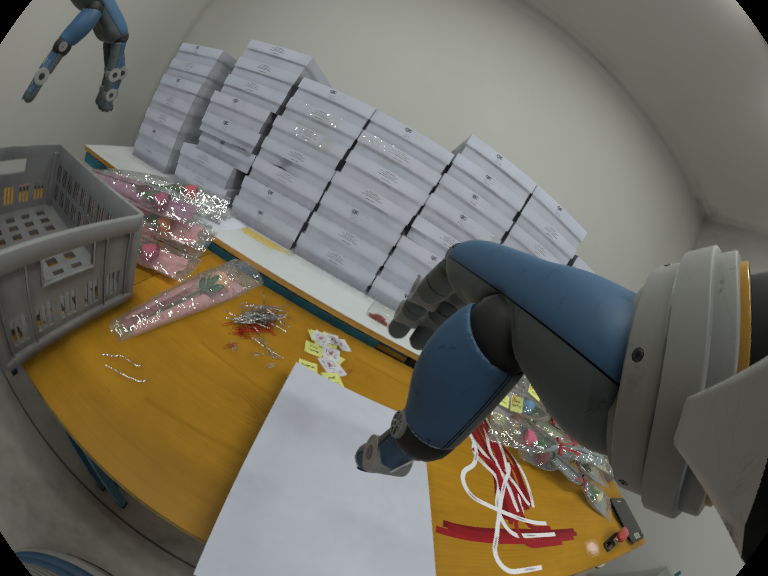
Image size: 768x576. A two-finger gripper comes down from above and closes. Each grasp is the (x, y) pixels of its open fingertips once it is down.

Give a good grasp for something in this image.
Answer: [[155, 311], [178, 331]]

